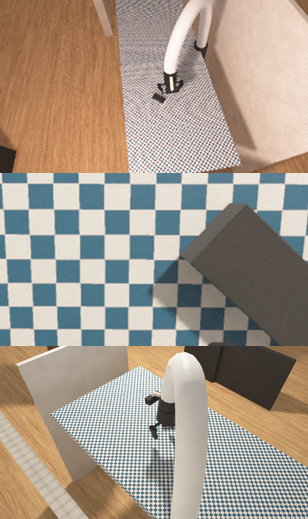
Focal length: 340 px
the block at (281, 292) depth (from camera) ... 129 mm
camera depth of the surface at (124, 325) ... 145 mm
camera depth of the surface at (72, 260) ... 137 mm
